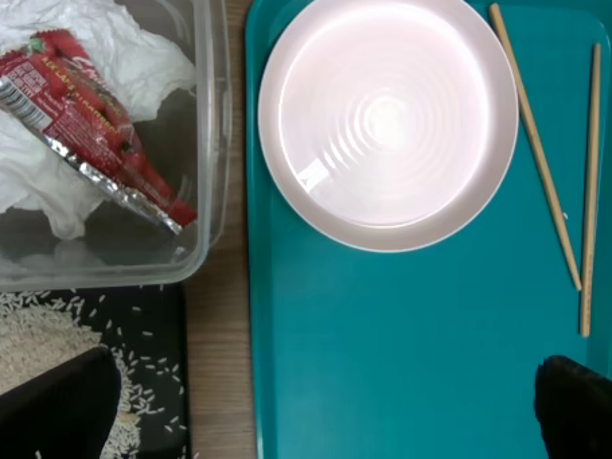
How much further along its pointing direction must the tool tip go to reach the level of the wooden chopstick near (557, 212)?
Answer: ~0.249 m
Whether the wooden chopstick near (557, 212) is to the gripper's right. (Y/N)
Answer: Y
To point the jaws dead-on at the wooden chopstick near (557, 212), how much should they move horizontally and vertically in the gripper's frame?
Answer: right 0.185 m / down 0.079 m
